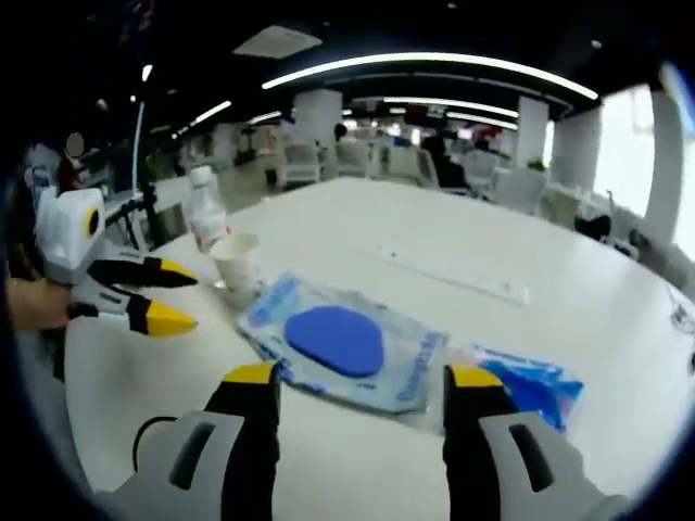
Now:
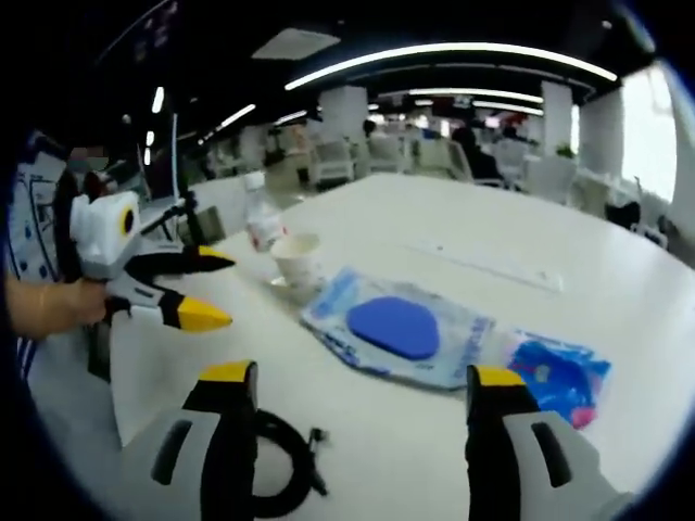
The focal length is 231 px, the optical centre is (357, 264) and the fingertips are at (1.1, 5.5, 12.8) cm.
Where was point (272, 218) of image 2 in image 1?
[216, 216]
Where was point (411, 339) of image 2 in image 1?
[352, 354]
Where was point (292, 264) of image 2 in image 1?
[230, 266]
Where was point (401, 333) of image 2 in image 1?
[342, 347]
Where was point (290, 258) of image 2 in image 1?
[228, 260]
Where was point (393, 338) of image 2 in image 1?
[333, 352]
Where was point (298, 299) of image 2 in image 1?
[236, 304]
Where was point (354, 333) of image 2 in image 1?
[291, 345]
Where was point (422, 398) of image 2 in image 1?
[363, 421]
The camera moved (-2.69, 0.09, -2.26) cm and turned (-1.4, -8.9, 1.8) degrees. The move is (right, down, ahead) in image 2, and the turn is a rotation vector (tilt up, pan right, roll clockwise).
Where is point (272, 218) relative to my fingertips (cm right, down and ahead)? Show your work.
Match in image 1: (216, 216)
Lens distortion: too large to triangulate
Depth by eye ~ 31.1 cm
Right of the camera ~ -12.3 cm
Down from the camera ~ -6.6 cm
From the fingertips = (right, down, depth) - fingertips = (-12.3, -6.6, 31.1) - (1.1, 5.5, 12.8) = (-13.4, -12.1, 18.3) cm
Between the fingers? no
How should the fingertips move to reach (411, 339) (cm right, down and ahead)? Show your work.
Match in image 1: (352, 354)
Lens distortion: too large to triangulate
Depth by eye ~ 22.9 cm
Right of the camera ~ 5.6 cm
Down from the camera ~ 7.9 cm
From the fingertips = (right, down, depth) - fingertips = (5.6, 7.9, 22.9) - (1.1, 5.5, 12.8) = (4.5, 2.4, 10.1) cm
Between the fingers? no
